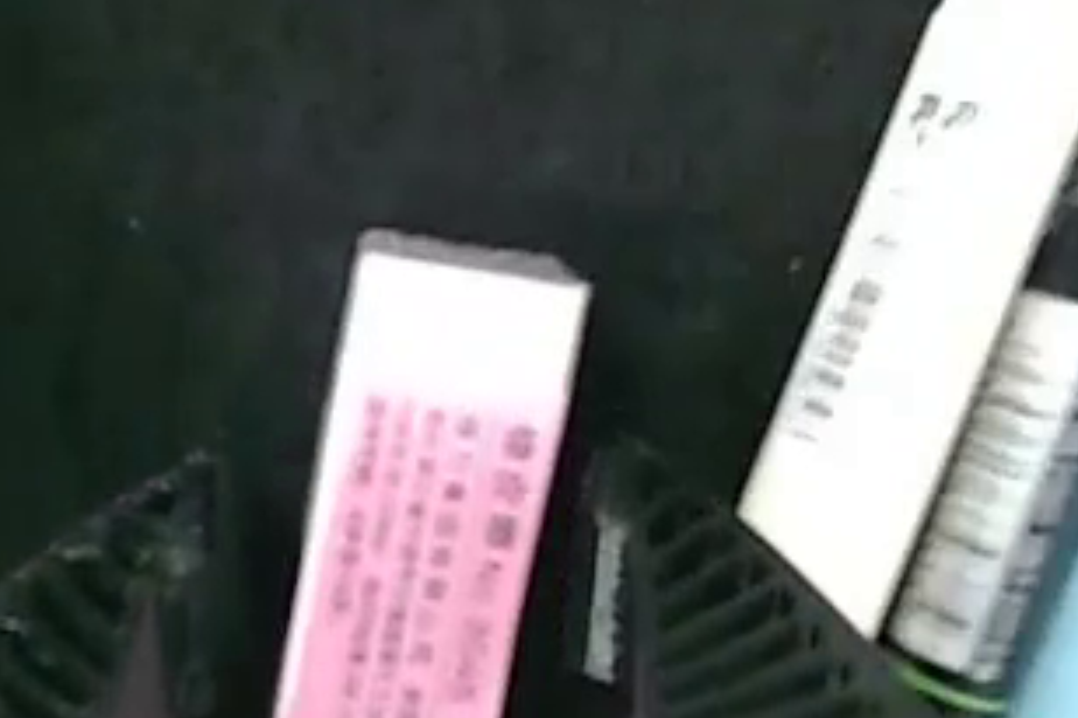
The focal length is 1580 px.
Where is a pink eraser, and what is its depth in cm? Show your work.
Position in the image: (460, 341)
Edges: (293, 627), (509, 670)
Size in pixels = sqrt((509 - 293)^2 + (670 - 627)^2) = 220 px
Physical size ≈ 1.6 cm
Depth = focal length * physical size / size in pixels = 1580 * 1.6 / 220 = 11.5 cm
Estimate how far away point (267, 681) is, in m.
0.133
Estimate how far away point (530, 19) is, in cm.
12.3
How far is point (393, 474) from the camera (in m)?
0.112
